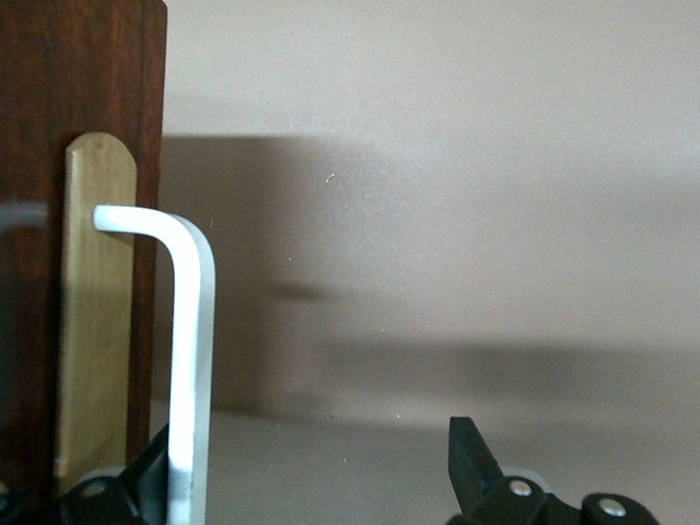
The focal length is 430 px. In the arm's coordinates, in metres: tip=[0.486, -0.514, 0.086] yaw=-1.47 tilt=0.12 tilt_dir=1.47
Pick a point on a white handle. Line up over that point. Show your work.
White handle: pixel (190, 362)
Where the gripper would land: (355, 358)
Error right in the image ≈ -0.027 m
Error up in the image ≈ 0.040 m
Image right, in the arm's axes = (cos(yaw), sin(yaw)) = (cos(-1.47), sin(-1.47)) = (0.101, -0.995)
Image up, in the arm's axes = (-sin(yaw), cos(yaw)) = (0.995, 0.101)
Move = error right × image right + error up × image up = -0.027 × (0.101, -0.995) + 0.040 × (0.995, 0.101) = (0.037, 0.031) m
Target = tip + move = (0.486, -0.514) + (0.037, 0.031) = (0.523, -0.483) m
Distance to move = √(0.037² + 0.031²) = 0.048 m
Lined up before moving (within 0.02 m)? 0.048 ≥ 0.02, so no
